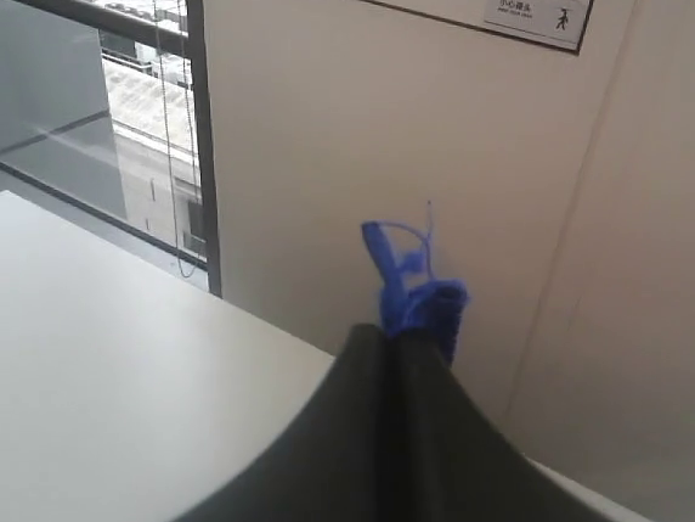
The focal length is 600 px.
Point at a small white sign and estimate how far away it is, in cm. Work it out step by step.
Pixel: (532, 15)
Opposite edges: (486, 6), (582, 26)
Size in pixels = sqrt((582 - 486)**2 + (26 - 6)**2) = 98 px
Physical size ~ 14.9 cm
Depth = focal length * physical size / size in pixels = 600 * 14.9 / 98 = 91.2 cm
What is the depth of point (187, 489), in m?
0.66
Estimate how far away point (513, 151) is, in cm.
99.9
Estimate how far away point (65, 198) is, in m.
2.75
